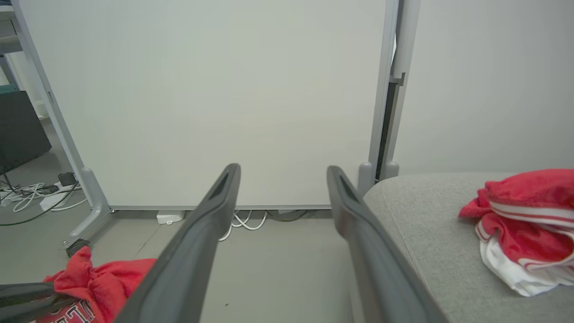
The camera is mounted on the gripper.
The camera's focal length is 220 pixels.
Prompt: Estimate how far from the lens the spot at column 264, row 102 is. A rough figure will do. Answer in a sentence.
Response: In this image, the depth of the spot at column 264, row 102 is roughly 620 millimeters.

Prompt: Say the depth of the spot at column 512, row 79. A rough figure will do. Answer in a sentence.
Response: The range from the camera to the spot at column 512, row 79 is 546 millimeters.

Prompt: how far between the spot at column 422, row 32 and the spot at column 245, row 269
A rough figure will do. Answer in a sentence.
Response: Measured in 3D, the distance from the spot at column 422, row 32 to the spot at column 245, row 269 is 786 millimeters.

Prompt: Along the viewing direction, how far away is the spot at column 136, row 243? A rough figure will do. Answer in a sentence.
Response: The range from the camera to the spot at column 136, row 243 is 755 millimeters.

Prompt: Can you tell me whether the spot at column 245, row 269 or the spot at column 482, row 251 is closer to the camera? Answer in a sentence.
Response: Of the spot at column 245, row 269 and the spot at column 482, row 251, the lower depth value goes to the spot at column 482, row 251.

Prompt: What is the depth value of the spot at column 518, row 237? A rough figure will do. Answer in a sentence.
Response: The camera depth at the spot at column 518, row 237 is 211 millimeters.

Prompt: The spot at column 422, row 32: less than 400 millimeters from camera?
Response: No.

